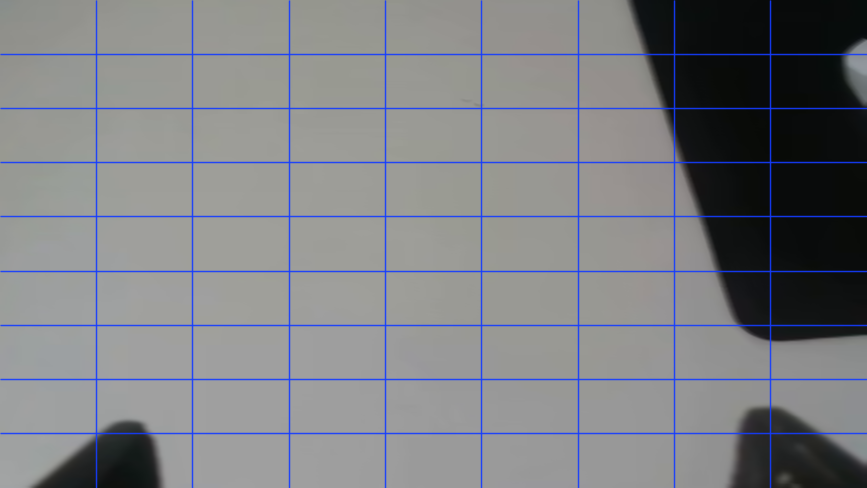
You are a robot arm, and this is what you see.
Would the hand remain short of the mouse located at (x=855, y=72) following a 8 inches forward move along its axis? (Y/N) Y
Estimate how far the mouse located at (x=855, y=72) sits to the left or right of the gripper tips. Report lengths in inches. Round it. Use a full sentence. Centering the tool tip on the mouse located at (x=855, y=72) calls for a sideways translation of 11 inches to the right.
